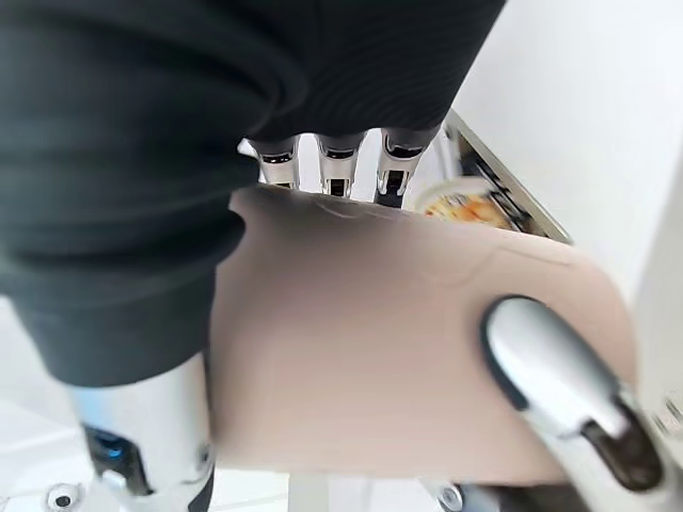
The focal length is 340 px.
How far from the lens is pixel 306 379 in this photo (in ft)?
0.291

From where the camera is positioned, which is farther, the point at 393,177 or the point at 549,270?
the point at 393,177

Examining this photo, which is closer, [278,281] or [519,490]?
[278,281]

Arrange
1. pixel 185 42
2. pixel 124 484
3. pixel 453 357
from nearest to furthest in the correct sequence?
1. pixel 185 42
2. pixel 124 484
3. pixel 453 357

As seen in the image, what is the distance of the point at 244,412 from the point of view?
0.089 meters

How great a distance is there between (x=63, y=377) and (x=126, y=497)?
3.5 centimetres

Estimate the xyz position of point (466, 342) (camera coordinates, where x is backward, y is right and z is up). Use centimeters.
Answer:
(-9.5, 4.0, -2.0)

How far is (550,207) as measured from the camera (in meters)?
0.358

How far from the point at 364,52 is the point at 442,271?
6.3cm

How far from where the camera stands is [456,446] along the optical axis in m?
0.097

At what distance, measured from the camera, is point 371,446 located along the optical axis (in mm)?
93

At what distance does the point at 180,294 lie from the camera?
6.0 cm

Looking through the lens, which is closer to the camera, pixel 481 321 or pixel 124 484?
pixel 124 484

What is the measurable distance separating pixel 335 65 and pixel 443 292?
6.6 centimetres

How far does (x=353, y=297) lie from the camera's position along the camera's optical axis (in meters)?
0.095

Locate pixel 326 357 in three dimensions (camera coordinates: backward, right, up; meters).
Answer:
(-0.090, 0.000, -0.023)

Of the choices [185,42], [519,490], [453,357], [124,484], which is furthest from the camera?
[519,490]

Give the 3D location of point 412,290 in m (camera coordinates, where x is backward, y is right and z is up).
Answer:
(-0.098, 0.025, -0.005)

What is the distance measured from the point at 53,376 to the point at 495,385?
105 millimetres

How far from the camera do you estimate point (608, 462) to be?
3.35 inches

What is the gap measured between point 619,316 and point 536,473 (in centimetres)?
5.6

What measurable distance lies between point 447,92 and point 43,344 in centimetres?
9.9

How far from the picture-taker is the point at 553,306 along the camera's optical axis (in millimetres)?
103
